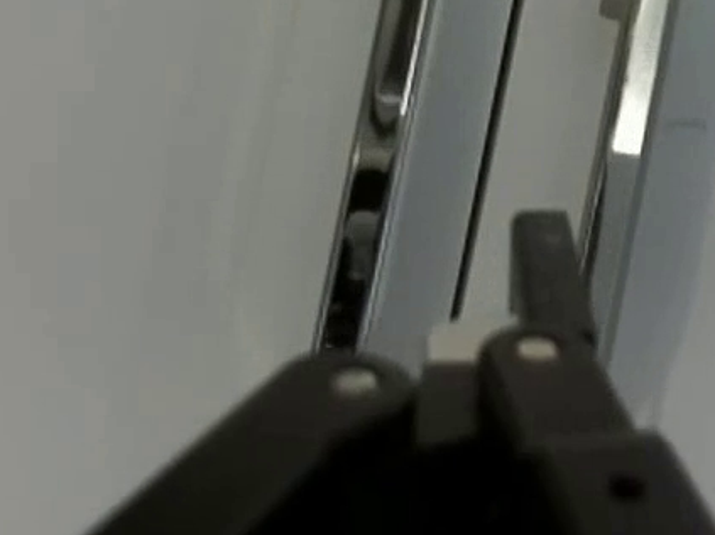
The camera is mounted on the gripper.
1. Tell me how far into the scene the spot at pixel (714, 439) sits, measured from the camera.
34.9 centimeters
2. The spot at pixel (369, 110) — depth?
33.5 centimeters
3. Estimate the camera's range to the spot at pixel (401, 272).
34.5 centimeters
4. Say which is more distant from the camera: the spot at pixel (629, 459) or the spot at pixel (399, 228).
the spot at pixel (399, 228)
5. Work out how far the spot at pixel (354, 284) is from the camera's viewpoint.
33.9 centimeters
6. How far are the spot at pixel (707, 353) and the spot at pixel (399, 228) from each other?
9.4 centimeters
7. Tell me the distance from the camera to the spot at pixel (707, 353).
34.6 centimeters
